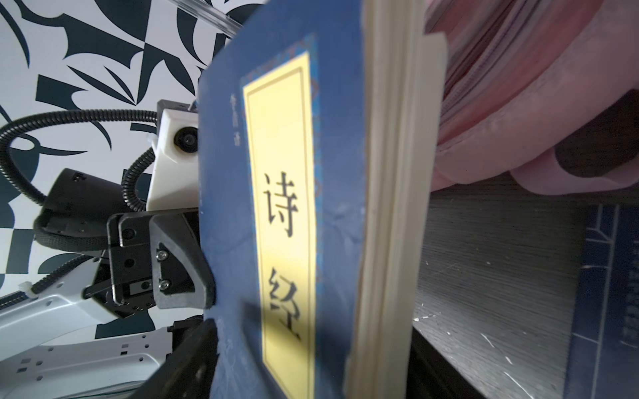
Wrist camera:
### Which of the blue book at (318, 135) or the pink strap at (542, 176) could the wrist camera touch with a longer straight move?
The pink strap

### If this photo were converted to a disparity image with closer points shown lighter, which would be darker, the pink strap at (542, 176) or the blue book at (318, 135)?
The pink strap

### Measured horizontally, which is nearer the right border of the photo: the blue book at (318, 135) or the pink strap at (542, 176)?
The pink strap

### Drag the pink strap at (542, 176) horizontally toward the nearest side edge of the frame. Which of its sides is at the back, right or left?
Left

